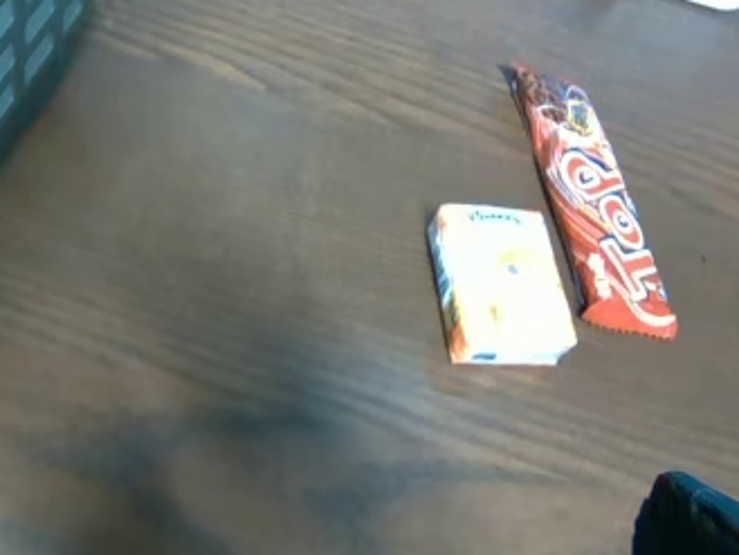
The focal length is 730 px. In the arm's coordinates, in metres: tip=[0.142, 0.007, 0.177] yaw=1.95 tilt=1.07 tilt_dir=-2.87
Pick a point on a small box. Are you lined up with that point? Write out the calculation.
Small box: pixel (497, 277)
Spot straight below the gripper: below the picture
Error right in the picture ≈ 0.131 m
Error up in the picture ≈ 0.155 m
Picture right, in the arm's axes = (cos(yaw), sin(yaw)) = (cos(1.95), sin(1.95)) = (-0.370, 0.929)
Picture up, in the arm's axes = (-sin(yaw), cos(yaw)) = (-0.929, -0.370)
Move = error right × picture right + error up × picture up = 0.131 × (-0.370, 0.929) + 0.155 × (-0.929, -0.370) = (-0.192, 0.064) m
Goal = tip + move = (0.142, 0.007) + (-0.192, 0.064) = (-0.050, 0.071) m
Distance to move = √((-0.192)² + 0.064²) = 0.202 m
Lined up (within 0.02 m)? 0.202 ≥ 0.02, so no
